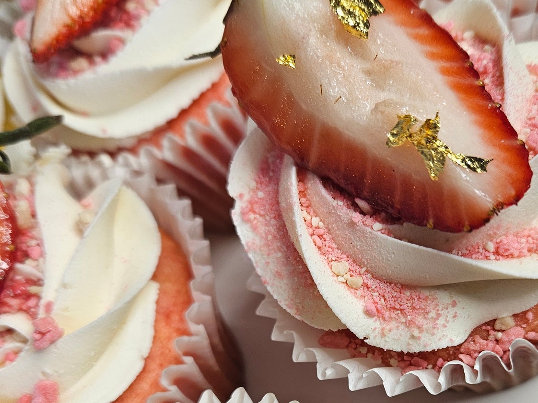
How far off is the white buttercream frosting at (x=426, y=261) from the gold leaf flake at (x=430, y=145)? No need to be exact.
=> Around 2 centimeters.
